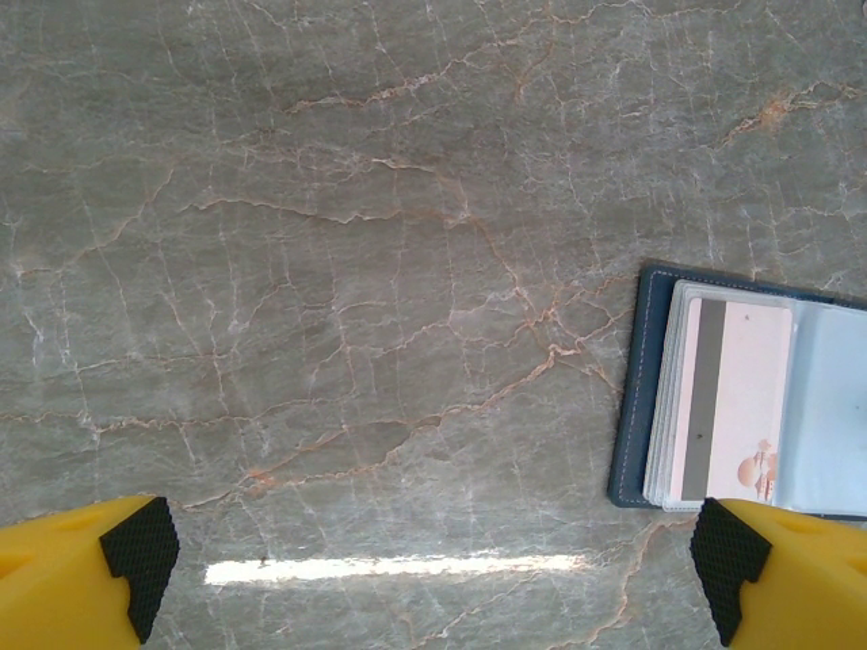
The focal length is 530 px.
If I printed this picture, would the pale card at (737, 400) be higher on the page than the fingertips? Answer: yes
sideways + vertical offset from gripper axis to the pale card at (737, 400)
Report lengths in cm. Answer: 13.1 cm to the right / 5.7 cm down
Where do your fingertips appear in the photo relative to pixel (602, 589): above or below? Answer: above
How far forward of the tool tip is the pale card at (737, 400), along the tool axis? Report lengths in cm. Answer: 12.5 cm
